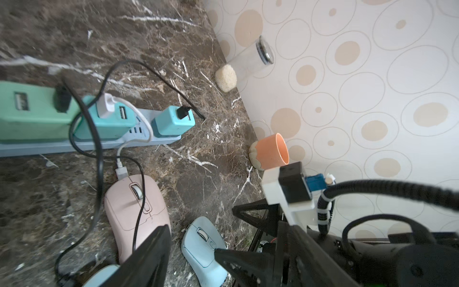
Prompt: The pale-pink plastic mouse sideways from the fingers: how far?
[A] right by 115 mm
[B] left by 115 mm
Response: [B] left by 115 mm

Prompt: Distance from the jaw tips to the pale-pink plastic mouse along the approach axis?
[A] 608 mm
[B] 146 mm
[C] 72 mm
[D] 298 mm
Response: [C] 72 mm

